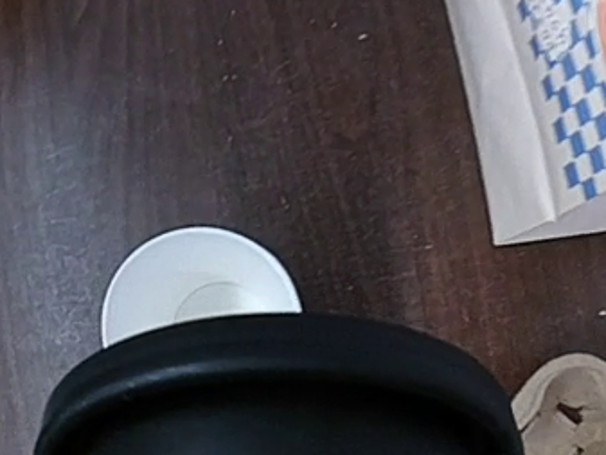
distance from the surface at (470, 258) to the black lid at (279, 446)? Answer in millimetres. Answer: 326 mm
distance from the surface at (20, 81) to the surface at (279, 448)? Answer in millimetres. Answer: 398 mm
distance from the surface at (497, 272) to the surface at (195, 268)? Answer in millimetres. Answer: 207 mm
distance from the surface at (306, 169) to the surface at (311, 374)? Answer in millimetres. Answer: 317 mm
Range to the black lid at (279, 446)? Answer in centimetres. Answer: 7.3 cm
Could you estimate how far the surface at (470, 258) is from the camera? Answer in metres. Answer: 0.381 m
